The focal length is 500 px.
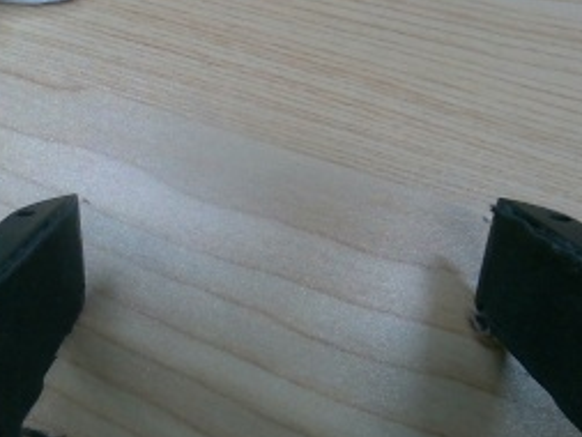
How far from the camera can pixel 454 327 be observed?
106 millimetres

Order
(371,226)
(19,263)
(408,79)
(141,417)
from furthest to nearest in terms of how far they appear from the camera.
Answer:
(408,79) > (371,226) > (141,417) > (19,263)

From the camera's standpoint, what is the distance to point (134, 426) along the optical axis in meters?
0.090

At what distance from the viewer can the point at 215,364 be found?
0.096 metres

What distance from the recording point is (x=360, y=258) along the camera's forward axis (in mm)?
110

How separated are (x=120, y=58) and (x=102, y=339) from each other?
7.4cm

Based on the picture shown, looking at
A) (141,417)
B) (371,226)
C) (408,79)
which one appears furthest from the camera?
(408,79)

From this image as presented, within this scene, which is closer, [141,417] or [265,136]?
[141,417]

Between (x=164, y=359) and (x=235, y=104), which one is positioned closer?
(x=164, y=359)

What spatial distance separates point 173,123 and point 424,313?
2.83 inches

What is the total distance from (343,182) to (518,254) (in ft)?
0.143

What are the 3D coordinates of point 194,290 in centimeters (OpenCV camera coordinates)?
(-2.0, 1.5, 10.2)

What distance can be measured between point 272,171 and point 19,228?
59 mm

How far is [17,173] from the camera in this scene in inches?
4.30

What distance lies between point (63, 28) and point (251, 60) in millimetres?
53

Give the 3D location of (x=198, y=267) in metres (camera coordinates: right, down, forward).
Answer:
(-0.020, 0.010, 0.105)

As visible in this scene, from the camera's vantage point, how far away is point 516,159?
12.6 cm

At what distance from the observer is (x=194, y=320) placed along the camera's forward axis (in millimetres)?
100

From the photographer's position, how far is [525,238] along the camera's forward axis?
0.083 m

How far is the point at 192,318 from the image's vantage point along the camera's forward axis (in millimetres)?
100

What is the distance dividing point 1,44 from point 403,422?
0.439ft

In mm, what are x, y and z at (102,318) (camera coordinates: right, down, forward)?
(-38, 20, 97)

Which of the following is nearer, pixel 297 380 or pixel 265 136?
pixel 297 380
